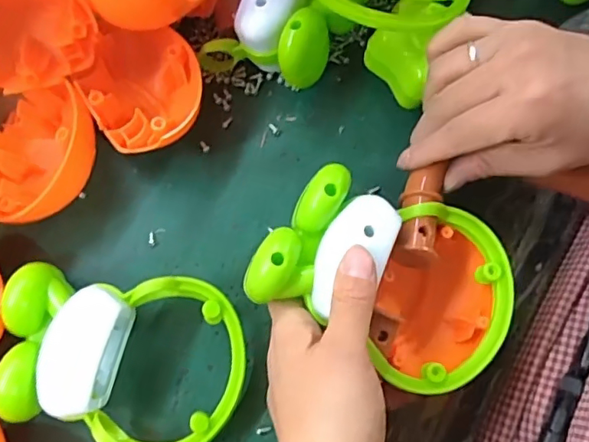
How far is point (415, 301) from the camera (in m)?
0.255
